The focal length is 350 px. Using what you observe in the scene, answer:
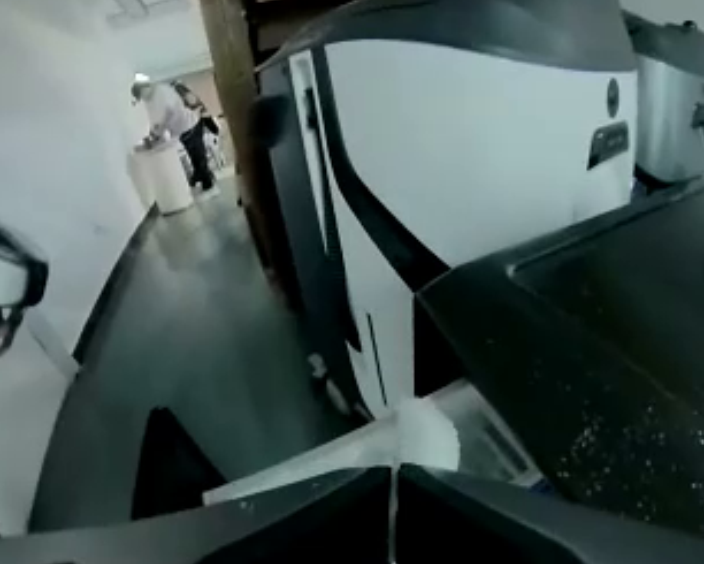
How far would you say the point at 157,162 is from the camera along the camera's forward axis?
3.615 m

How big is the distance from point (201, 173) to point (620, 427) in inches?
175.89

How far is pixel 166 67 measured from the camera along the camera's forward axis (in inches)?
137.98

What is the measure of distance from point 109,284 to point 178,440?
286.4 centimetres

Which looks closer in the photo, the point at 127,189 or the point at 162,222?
the point at 127,189

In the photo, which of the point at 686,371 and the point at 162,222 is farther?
the point at 162,222

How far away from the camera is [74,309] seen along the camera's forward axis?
1895 millimetres

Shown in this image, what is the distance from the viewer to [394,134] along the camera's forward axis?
1.326 ft

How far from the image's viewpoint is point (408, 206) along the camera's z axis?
0.439 meters

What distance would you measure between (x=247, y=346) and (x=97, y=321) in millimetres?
1299

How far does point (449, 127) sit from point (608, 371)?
1.040 feet

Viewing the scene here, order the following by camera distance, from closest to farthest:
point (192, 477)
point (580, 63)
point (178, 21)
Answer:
point (192, 477)
point (580, 63)
point (178, 21)

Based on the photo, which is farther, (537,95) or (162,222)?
(162,222)

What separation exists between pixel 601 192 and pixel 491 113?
0.229 metres

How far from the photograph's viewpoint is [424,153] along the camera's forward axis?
0.389 metres

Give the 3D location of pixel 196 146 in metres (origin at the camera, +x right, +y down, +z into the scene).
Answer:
(-1.805, -1.560, 3.763)

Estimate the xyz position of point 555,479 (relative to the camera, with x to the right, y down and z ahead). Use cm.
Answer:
(6.4, 6.4, 9.0)

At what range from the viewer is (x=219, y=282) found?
214.8cm

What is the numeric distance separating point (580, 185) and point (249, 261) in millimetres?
2149

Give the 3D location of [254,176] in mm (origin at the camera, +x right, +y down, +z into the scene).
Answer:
(-406, -435, 1393)

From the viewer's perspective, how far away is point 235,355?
59.57 inches

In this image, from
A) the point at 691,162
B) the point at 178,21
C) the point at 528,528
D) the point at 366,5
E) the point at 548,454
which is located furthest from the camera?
the point at 178,21

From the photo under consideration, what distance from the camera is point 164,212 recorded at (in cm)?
390.4
